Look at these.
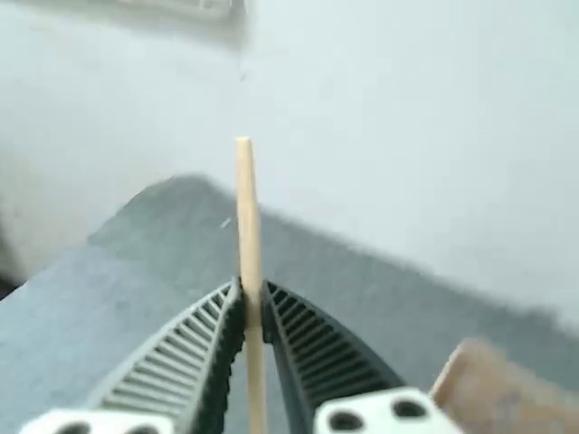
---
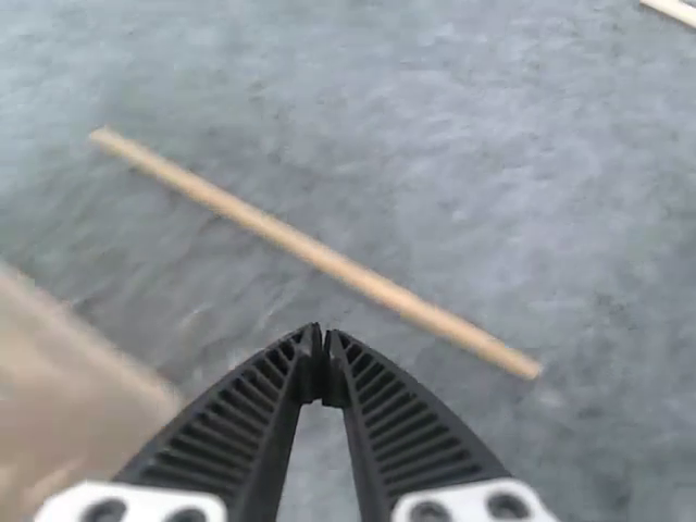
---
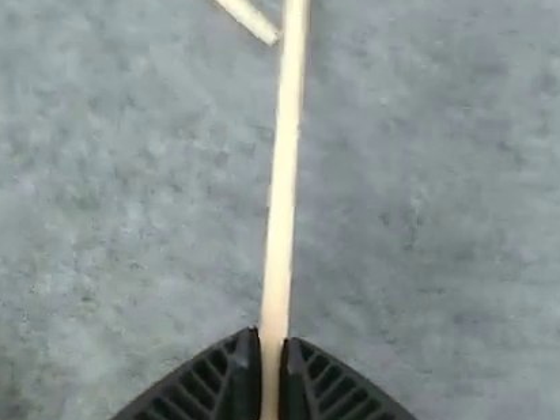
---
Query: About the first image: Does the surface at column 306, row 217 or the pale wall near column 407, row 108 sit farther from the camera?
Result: the surface at column 306, row 217
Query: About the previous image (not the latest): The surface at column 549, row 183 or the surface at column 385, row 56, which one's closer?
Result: the surface at column 549, row 183
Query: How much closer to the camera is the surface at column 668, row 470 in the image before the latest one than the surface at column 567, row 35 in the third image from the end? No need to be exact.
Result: 16 centimetres
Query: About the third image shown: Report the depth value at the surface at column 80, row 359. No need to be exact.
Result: 17 centimetres
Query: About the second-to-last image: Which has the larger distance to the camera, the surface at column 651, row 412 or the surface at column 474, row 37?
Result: the surface at column 474, row 37
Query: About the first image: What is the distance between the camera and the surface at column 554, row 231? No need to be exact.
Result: 41 centimetres
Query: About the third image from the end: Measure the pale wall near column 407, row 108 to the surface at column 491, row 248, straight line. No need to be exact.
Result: 18 centimetres
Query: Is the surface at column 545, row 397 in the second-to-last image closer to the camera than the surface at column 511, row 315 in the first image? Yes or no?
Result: yes
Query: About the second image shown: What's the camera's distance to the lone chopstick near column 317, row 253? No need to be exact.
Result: 19 centimetres
